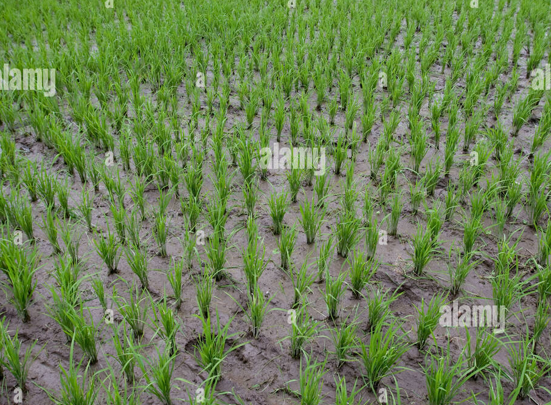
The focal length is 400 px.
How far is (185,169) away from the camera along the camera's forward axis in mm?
2678

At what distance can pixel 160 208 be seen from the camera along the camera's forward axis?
2.20 metres

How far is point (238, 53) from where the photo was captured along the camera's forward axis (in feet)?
13.5

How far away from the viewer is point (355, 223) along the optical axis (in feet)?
6.93

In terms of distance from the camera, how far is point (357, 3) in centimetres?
631

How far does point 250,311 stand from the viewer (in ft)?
5.98

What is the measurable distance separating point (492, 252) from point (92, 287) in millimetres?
2042

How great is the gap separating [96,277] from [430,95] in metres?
2.92

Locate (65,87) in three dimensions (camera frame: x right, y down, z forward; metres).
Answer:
(-1.77, -0.98, 3.46)

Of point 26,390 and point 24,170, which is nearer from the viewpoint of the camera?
point 26,390

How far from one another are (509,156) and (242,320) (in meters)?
2.01

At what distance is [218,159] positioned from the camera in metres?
2.62

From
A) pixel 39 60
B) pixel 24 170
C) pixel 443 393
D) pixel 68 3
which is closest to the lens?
pixel 443 393

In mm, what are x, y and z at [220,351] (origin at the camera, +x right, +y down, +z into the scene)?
(-210, 577, 1592)

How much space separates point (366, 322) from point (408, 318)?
0.20 metres

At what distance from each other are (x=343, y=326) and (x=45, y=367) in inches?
47.1

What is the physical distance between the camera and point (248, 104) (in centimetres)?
315

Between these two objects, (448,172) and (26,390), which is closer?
(26,390)

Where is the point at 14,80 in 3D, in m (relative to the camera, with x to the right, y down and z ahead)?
(-2.15, -1.01, 3.39)

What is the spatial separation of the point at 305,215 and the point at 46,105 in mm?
2267

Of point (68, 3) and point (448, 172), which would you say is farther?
point (68, 3)

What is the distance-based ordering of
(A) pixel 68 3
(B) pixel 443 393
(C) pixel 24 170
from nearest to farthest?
(B) pixel 443 393 → (C) pixel 24 170 → (A) pixel 68 3

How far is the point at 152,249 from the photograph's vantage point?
2162 millimetres
